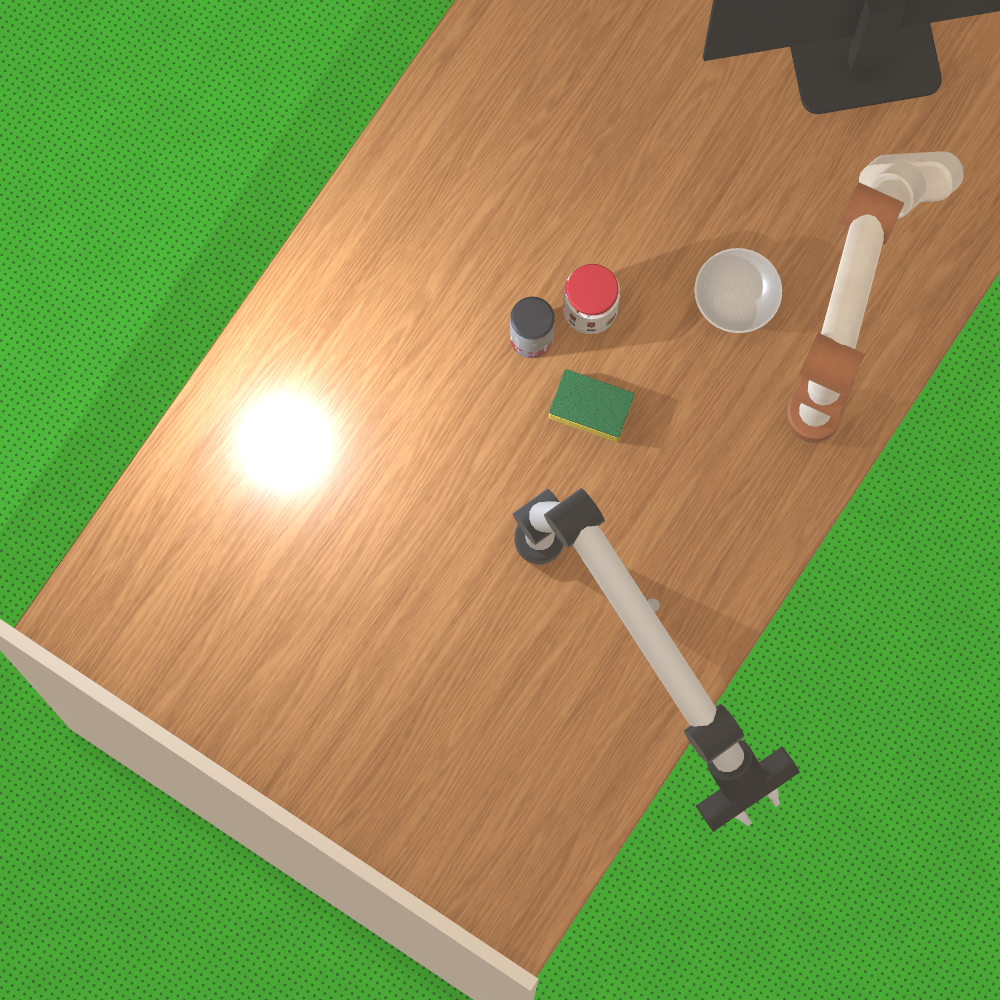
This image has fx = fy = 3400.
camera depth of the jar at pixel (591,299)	5.06m
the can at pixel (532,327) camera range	5.05m
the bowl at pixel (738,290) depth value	5.18m
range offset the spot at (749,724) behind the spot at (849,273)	1.40m
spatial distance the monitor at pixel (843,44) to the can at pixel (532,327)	0.69m
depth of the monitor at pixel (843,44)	5.26m
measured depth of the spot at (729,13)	4.96m
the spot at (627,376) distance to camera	5.16m
